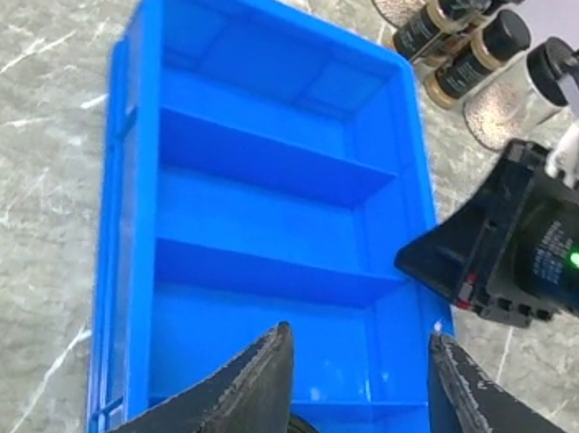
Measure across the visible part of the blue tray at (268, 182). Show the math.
True size ~ 19.6 cm
Edge pixels: (98, 273), (417, 285)
Size in pixels = sqrt((417 - 98)**2 + (285 - 273)**2) = 319 px
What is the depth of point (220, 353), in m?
0.391
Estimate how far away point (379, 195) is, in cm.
47.4
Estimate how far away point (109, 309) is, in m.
0.333
